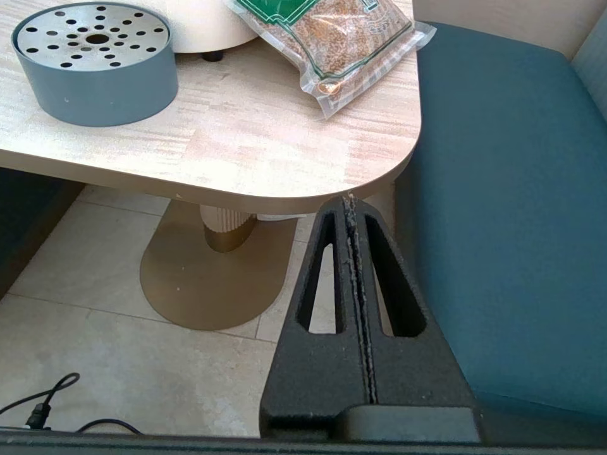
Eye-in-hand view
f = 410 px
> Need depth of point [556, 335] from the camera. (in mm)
Looks like 605 millimetres.
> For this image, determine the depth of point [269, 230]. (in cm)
120.9 centimetres, roughly.
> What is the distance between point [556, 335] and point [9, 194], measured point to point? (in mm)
I'd say 1116 millimetres.
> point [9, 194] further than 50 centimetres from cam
Yes.
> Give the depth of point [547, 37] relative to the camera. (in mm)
Its depth is about 1222 millimetres.
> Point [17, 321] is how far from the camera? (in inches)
It's about 37.9 inches away.
